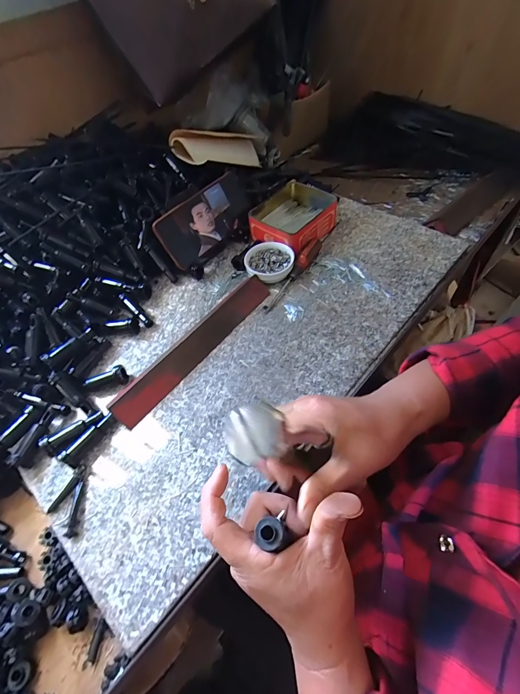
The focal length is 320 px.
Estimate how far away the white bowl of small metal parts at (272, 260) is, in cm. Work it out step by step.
Edge pixels: (243, 262), (294, 262)
True size ≈ 7.6 cm
Size in pixels = 294 - 243 = 51 px
Depth = focal length × true size / size in pixels = 320 × 7.6 / 51 = 47.7 cm
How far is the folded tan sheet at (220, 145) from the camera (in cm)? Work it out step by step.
Edge pixels: (169, 145), (255, 148)
True size ≈ 16.1 cm
Size in pixels = √((255 - 169)² + (148 - 145)²) = 86 px
Depth = focal length × true size / size in pixels = 320 × 16.1 / 86 = 59.9 cm
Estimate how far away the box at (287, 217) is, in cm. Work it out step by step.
Edge pixels: (248, 216), (336, 216)
True size ≈ 14.7 cm
Size in pixels = 336 - 248 = 88 px
Depth = focal length × true size / size in pixels = 320 × 14.7 / 88 = 53.5 cm
